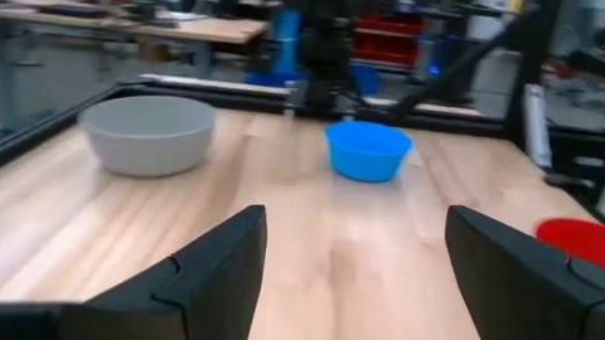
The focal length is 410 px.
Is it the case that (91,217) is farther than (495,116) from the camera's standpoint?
No

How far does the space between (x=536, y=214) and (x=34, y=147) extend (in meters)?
0.651

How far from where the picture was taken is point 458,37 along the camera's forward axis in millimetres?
4383

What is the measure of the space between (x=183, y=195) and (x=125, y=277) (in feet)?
0.455

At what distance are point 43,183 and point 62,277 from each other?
6.73 inches

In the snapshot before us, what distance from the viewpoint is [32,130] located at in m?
0.556

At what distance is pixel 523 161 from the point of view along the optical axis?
2.230 feet

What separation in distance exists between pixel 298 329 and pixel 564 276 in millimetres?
266

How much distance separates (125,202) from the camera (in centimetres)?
43.6

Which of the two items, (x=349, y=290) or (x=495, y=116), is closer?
(x=349, y=290)

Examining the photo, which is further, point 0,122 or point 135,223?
point 0,122

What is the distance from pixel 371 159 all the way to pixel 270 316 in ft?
0.868

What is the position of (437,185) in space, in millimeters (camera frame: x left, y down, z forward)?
(-187, 22, 554)

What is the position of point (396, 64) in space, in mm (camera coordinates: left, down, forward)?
(-1097, -1226, 4666)

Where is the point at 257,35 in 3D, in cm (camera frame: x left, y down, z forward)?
(27.6, -83.8, 253.3)

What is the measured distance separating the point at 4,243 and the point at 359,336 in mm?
306

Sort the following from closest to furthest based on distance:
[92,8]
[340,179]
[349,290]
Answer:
1. [349,290]
2. [340,179]
3. [92,8]

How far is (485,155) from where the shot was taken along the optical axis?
2.243 ft

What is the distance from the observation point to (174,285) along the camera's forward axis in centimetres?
6.6

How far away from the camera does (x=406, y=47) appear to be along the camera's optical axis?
4.604 metres

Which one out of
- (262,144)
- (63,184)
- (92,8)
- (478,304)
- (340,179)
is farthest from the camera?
(92,8)

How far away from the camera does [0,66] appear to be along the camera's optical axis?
2.654 metres

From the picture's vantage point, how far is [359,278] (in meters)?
0.366
